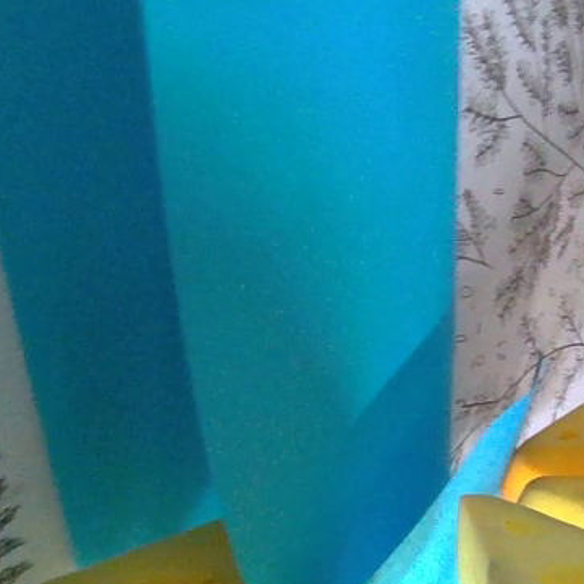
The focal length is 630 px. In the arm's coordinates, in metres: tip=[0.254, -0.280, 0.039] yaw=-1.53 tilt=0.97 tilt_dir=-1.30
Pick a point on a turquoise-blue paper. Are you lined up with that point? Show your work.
Turquoise-blue paper: at (211, 94)
Spot straight below the gripper: (260, 480)
Gap right in the image: about -0.009 m
Gap up in the image: about 0.062 m
Image right, in the arm's axes = (cos(yaw), sin(yaw)) = (cos(-1.53), sin(-1.53)) = (0.041, -0.999)
Image up, in the arm's axes = (-sin(yaw), cos(yaw)) = (0.999, 0.041)
Move = gap right * image right + gap up * image up = -0.009 * (0.041, -0.999) + 0.062 * (0.999, 0.041) = (0.062, 0.012) m
New position = tip + move = (0.254, -0.280) + (0.062, 0.012) = (0.316, -0.268) m
Distance to move = sqrt(0.062^2 + 0.012^2) = 0.063 m
Lined up (within 0.02 m)? 0.063 >= 0.02, so no
